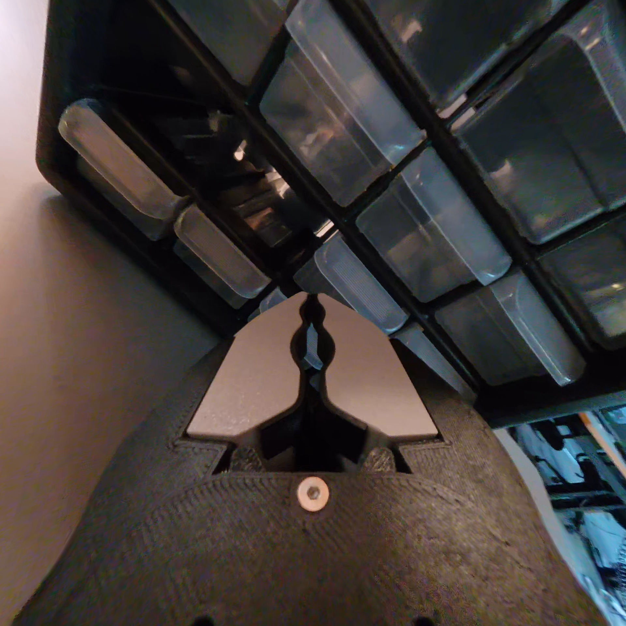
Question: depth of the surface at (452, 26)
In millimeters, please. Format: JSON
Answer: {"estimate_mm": 76}

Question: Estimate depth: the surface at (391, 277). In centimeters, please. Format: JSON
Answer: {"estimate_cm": 12.3}

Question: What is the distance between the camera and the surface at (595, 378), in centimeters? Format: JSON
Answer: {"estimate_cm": 10.9}

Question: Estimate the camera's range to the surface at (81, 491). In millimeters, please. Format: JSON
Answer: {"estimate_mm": 101}

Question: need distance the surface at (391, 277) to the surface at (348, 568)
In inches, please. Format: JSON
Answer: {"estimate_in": 4.1}

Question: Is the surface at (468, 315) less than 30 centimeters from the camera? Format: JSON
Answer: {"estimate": true}

